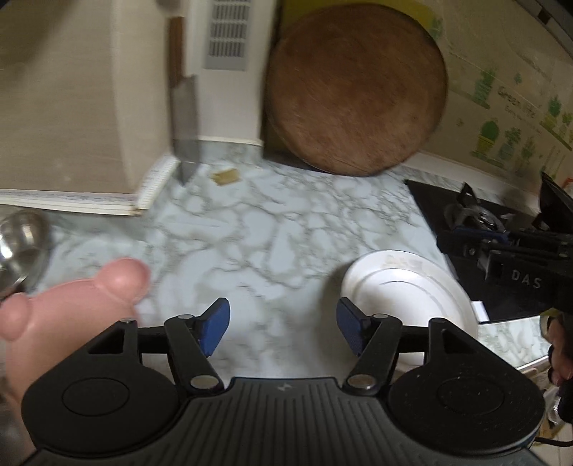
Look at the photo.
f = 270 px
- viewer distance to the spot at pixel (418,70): 39.0 centimetres
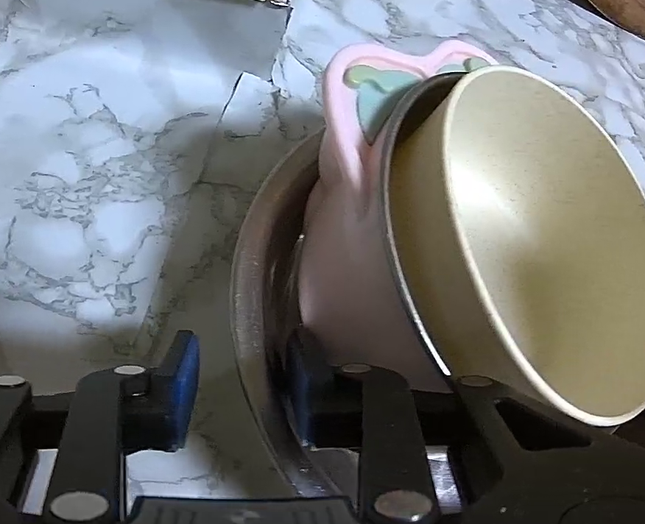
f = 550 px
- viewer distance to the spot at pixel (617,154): 17.3 centimetres
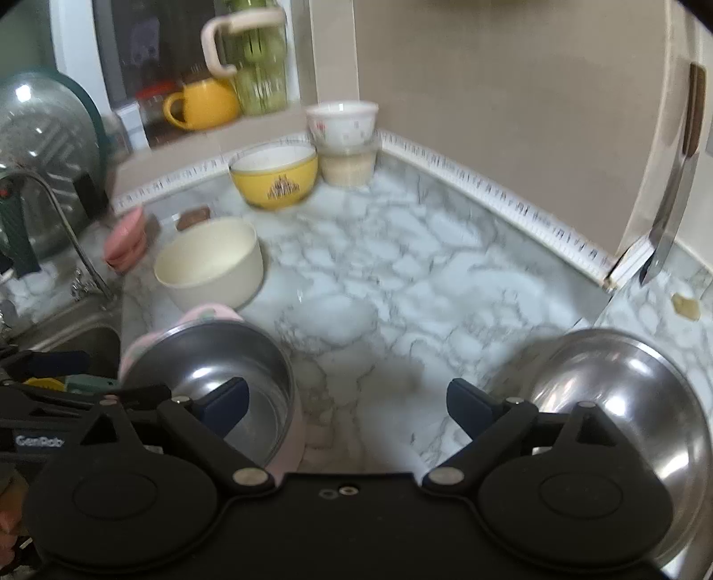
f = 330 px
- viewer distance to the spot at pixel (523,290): 31.5 centimetres
